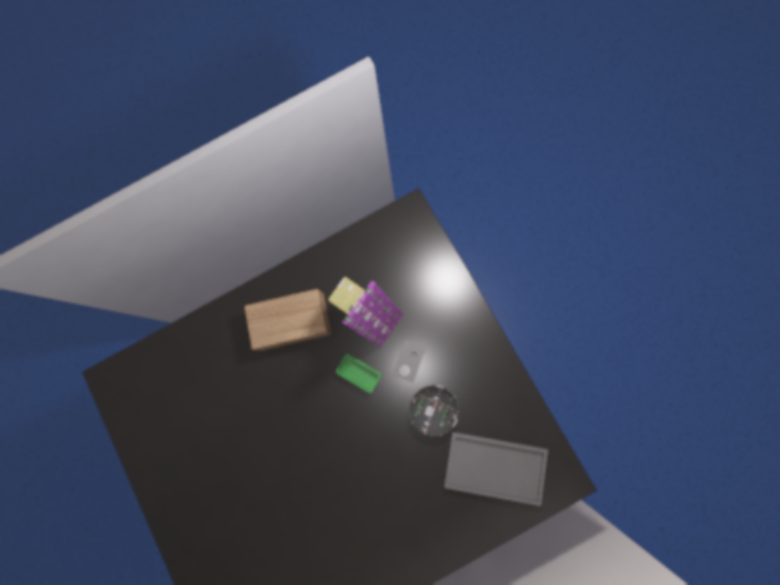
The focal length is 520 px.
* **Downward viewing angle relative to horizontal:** 81°
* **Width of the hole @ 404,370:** 2.3 centimetres
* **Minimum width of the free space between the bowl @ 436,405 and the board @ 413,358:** 2.5 centimetres
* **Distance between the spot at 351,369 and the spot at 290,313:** 17.2 centimetres
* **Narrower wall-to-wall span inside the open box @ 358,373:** 3.8 centimetres
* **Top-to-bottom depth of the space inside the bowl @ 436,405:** 2.6 centimetres
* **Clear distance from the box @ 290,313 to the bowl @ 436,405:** 21.2 centimetres
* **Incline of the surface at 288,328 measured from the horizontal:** 0°
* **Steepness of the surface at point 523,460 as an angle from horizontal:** 0°
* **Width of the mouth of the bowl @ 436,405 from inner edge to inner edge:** 9.5 centimetres
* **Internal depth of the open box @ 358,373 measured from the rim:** 1.9 centimetres
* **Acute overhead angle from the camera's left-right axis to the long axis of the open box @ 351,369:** 30°
